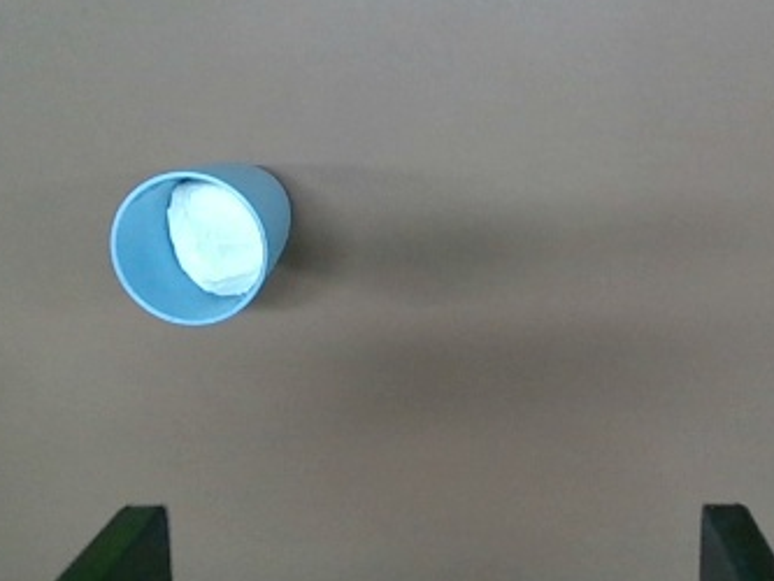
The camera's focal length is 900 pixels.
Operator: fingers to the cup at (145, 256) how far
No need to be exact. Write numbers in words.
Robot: thirty-seven centimetres
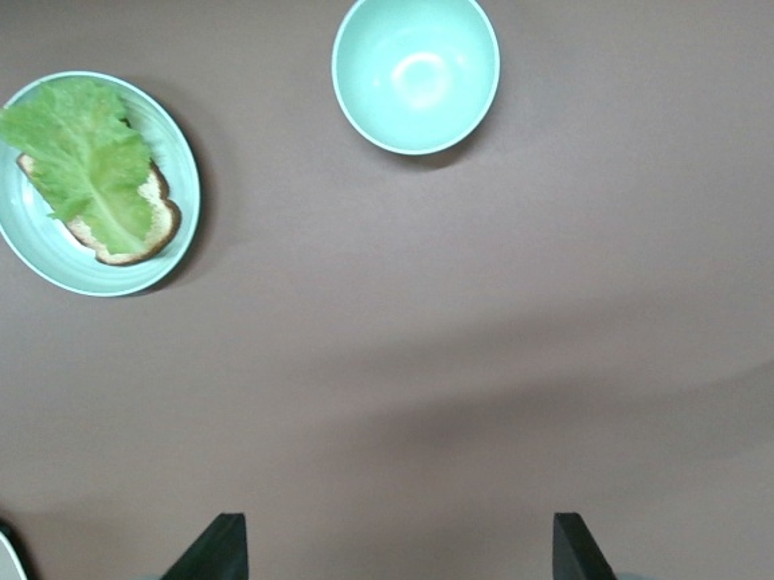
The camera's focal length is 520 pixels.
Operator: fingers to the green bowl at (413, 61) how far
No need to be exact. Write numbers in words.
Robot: forty-one centimetres
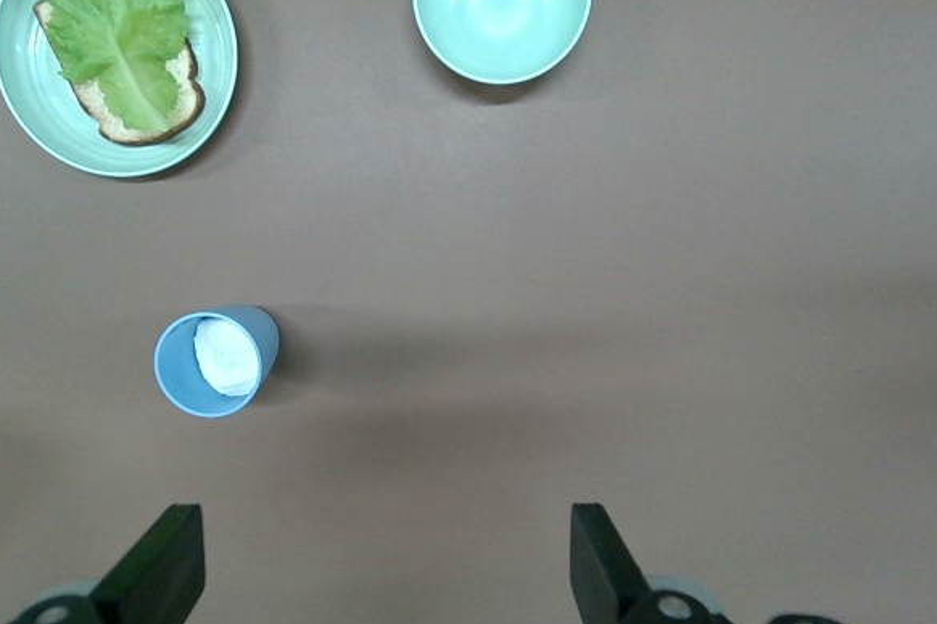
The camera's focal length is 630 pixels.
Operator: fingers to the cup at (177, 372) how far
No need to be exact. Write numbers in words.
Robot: thirty-eight centimetres
